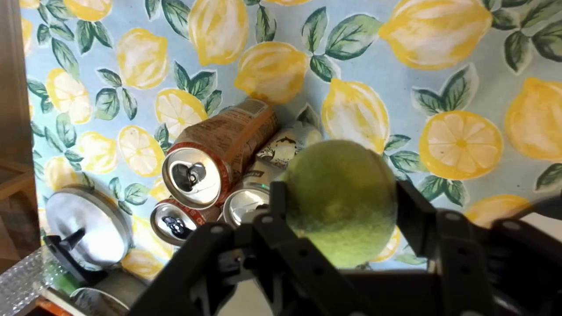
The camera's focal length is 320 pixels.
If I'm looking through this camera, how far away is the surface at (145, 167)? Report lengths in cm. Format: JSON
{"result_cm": 47.2}
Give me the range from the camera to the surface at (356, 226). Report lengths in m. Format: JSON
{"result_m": 0.137}
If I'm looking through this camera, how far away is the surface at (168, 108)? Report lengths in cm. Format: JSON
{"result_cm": 41.5}
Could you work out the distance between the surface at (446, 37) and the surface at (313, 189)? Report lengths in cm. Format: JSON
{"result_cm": 23.1}
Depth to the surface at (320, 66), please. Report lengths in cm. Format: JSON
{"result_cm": 33.2}
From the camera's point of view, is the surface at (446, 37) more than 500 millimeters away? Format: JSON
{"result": false}
